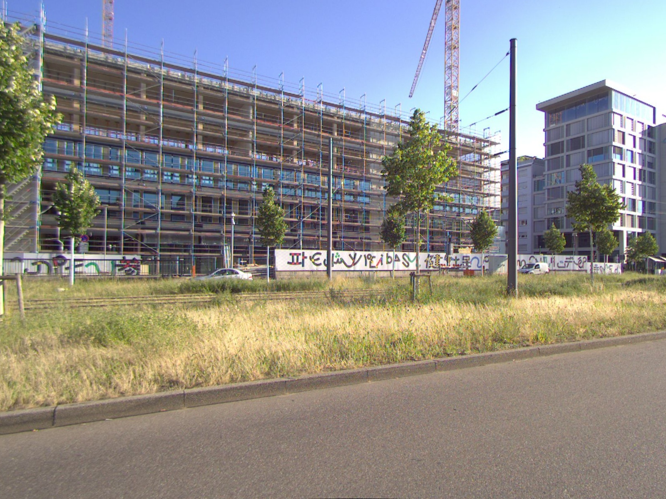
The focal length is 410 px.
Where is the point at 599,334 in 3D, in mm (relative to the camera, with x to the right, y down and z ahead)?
(4627, 1426, 6831)

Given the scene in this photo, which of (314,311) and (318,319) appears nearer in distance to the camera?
(318,319)

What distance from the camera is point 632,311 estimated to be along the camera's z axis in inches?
381

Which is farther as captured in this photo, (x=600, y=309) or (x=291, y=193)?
(x=291, y=193)

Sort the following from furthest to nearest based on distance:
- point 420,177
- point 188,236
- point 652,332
point 188,236 > point 420,177 > point 652,332

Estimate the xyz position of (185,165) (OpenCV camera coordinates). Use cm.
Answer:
(-1461, -806, 4183)

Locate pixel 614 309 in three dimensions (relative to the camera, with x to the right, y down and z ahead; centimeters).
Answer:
(683, 140, 953)

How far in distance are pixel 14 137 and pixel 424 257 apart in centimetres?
4543

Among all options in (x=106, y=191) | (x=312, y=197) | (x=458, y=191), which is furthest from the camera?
(x=458, y=191)

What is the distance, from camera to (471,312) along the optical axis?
9.18m

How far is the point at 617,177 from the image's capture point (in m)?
76.7

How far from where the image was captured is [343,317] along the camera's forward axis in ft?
29.0

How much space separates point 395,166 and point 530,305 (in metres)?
5.92

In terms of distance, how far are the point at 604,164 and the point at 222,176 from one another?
2813 inches

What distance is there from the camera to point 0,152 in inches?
303

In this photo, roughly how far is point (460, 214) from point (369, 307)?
183ft

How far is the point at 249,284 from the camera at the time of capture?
69.1 feet

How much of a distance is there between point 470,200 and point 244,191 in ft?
114

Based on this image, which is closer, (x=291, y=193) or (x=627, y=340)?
(x=627, y=340)

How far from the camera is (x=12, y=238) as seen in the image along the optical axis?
36.9 metres

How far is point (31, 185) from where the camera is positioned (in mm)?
37598

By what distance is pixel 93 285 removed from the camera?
20.5 m

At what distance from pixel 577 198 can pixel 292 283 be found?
14.3 meters
